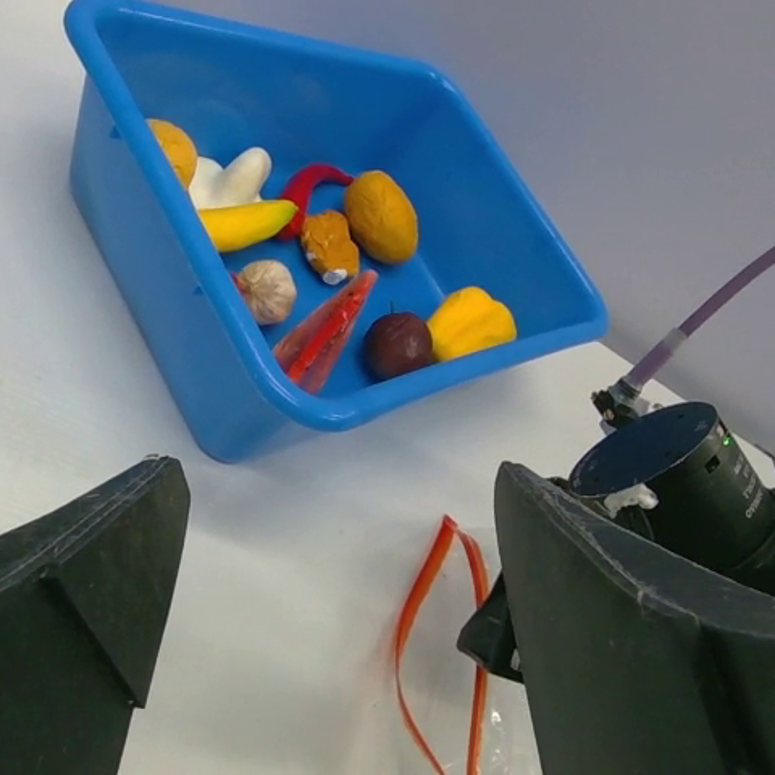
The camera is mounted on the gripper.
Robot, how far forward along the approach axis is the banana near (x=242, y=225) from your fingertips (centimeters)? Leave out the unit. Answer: 34.3
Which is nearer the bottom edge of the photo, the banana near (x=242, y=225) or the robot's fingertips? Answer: the robot's fingertips
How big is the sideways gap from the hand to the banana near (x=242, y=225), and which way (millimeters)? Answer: 86 left
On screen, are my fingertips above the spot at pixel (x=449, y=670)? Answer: yes
